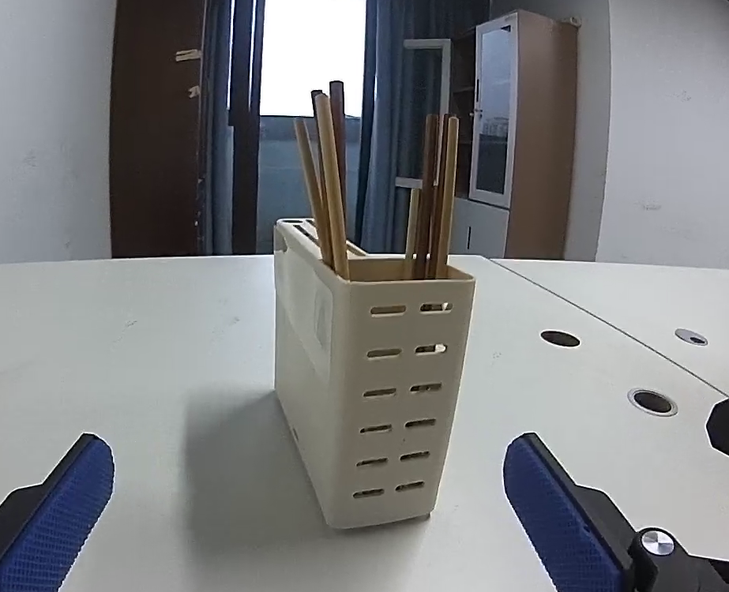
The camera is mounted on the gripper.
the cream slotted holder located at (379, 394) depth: 0.256 meters
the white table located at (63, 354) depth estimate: 0.467 meters
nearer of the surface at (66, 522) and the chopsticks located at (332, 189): The surface at (66, 522)
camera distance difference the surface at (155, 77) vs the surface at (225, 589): 1.665 meters
